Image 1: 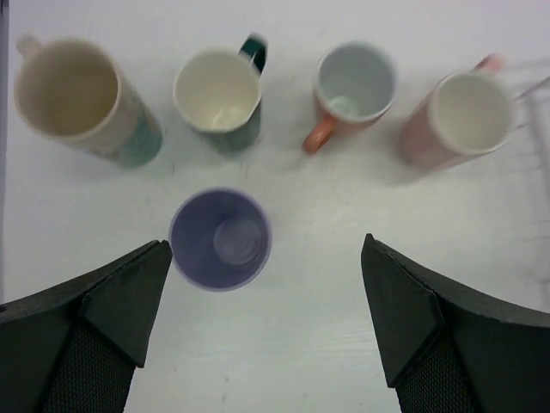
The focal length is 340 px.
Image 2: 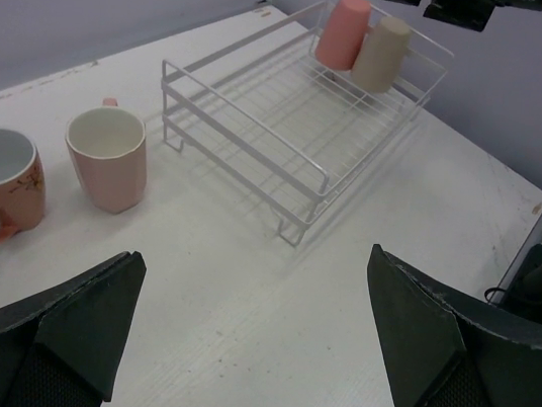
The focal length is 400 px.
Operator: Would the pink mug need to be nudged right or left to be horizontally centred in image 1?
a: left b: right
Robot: a
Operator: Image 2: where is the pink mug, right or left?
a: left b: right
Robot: a
